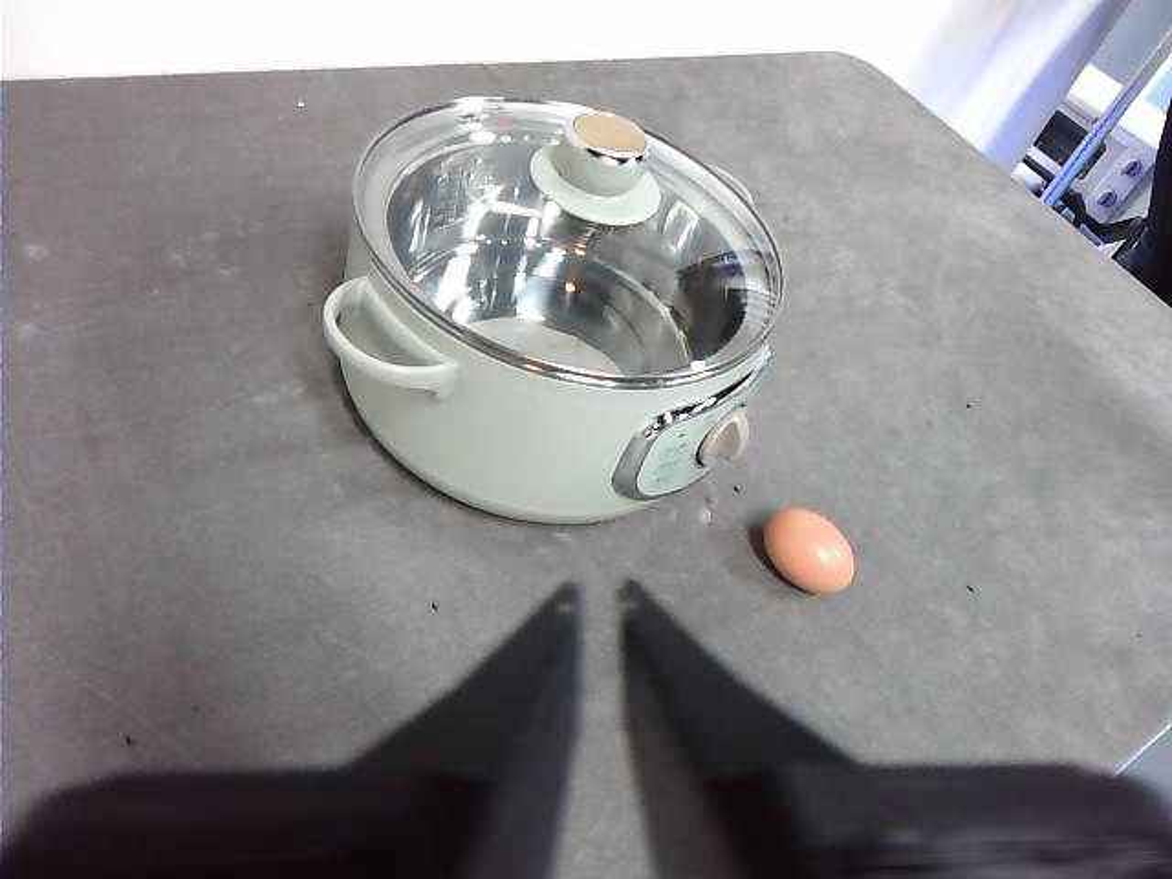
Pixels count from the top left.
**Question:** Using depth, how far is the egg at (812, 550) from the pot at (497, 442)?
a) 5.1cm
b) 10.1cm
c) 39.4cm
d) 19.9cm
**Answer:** d

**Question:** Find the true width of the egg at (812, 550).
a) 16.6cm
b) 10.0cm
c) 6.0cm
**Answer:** c

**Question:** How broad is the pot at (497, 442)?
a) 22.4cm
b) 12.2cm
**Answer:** a

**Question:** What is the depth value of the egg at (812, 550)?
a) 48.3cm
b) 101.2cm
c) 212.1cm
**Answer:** a

